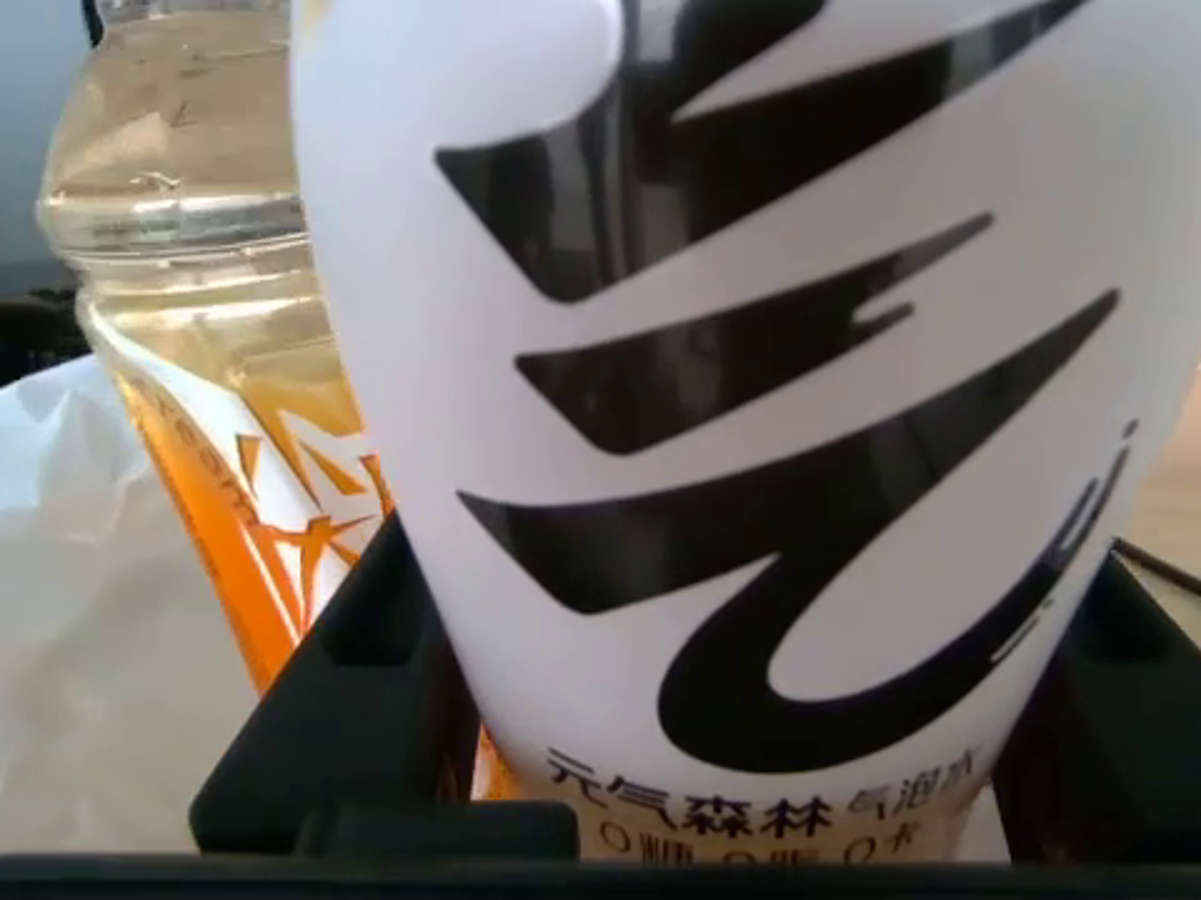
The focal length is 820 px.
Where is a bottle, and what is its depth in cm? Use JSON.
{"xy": [801, 246], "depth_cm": 4.6}
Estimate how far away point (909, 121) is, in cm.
4.3
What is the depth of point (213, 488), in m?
0.14
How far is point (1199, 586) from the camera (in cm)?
27.4
